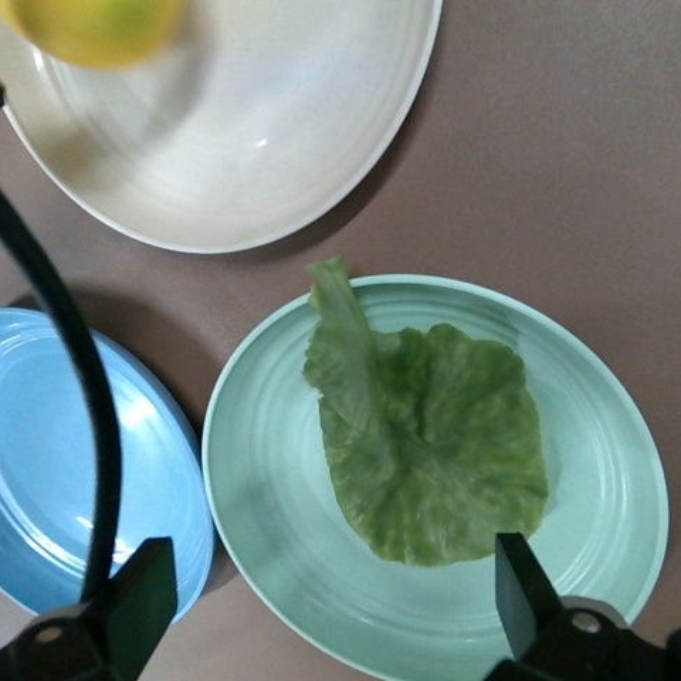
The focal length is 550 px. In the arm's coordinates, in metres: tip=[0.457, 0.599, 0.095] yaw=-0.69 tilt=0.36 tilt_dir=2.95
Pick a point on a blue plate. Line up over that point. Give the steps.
Blue plate: at (16, 453)
Where the gripper would land: (403, 432)
Offset right in the image: about -0.238 m
Offset up in the image: about -0.048 m
Image right, in the arm's axes = (cos(yaw), sin(yaw)) = (cos(-0.69), sin(-0.69)) = (0.771, -0.637)
Image up, in the arm's axes = (-sin(yaw), cos(yaw)) = (0.637, 0.771)
Move = offset right * image right + offset up * image up = -0.238 * (0.771, -0.637) + (-0.048) * (0.637, 0.771) = (-0.214, 0.115) m
New position = tip + move = (0.457, 0.599) + (-0.214, 0.115) = (0.243, 0.714) m
Length of the move = sqrt((-0.214)^2 + 0.115^2) = 0.243 m
Lined up already (within 0.02 m)? 0.243 >= 0.02, so no
